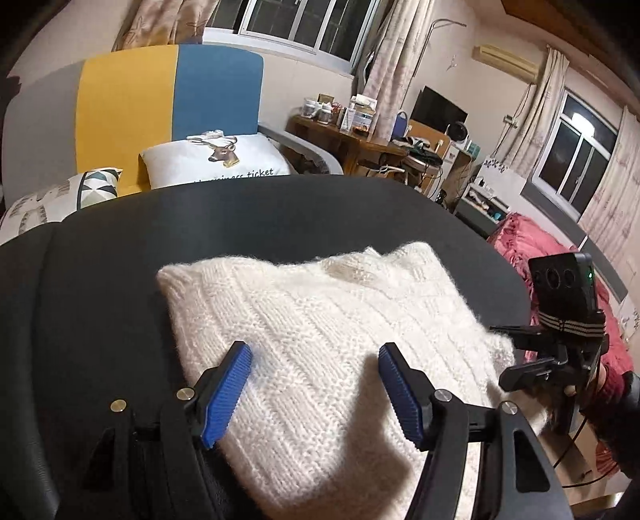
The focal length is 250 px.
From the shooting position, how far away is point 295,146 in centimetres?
79.3

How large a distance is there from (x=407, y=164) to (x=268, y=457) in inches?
72.02

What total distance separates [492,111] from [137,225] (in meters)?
3.302

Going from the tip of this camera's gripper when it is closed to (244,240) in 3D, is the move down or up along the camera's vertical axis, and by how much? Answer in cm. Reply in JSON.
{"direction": "up", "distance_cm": 8.3}

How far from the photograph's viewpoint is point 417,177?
5.321ft

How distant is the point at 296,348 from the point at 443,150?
7.535 ft

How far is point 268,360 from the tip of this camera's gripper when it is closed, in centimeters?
2.8

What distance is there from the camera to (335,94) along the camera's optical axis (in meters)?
1.285

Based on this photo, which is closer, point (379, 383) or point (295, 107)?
point (379, 383)

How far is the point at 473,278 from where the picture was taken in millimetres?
392

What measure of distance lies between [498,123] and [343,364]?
3.262 m

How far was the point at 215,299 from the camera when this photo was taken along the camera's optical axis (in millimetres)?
143

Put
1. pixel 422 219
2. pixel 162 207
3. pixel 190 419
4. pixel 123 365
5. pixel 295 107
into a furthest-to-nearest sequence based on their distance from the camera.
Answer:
pixel 295 107 → pixel 422 219 → pixel 162 207 → pixel 123 365 → pixel 190 419

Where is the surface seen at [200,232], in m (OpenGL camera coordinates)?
(-0.146, 0.060, -0.287)

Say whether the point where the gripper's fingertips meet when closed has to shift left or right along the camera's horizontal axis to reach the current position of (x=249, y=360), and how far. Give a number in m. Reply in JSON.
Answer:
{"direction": "left", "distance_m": 0.031}

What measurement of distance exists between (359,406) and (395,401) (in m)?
0.022

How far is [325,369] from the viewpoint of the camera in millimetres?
114

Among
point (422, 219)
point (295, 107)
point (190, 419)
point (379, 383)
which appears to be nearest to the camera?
point (190, 419)

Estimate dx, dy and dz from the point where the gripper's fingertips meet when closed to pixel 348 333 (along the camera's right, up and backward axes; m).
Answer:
(0.018, 0.005, -0.001)

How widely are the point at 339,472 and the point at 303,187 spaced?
1.544ft

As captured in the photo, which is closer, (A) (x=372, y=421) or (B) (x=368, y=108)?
(A) (x=372, y=421)

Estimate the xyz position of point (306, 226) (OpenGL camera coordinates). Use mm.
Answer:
(-13, 77, -358)

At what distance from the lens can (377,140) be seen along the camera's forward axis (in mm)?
1275

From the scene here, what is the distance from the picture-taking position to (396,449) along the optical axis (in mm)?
90

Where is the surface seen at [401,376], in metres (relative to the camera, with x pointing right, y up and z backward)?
(0.034, -0.038, -0.088)

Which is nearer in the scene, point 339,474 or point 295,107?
point 339,474

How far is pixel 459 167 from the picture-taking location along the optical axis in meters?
2.314
